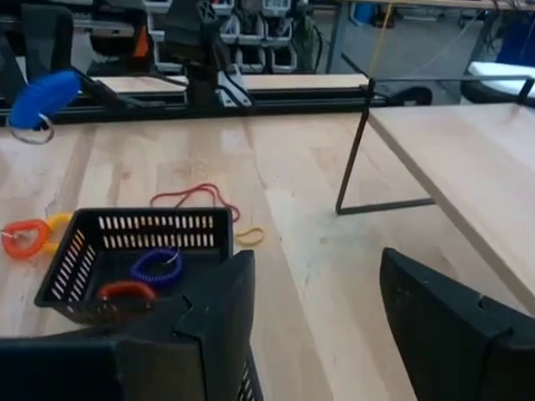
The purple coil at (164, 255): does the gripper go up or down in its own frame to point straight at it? Down.
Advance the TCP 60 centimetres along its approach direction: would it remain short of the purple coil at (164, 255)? No.
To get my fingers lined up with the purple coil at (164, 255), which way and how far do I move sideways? 13.4 centimetres left.
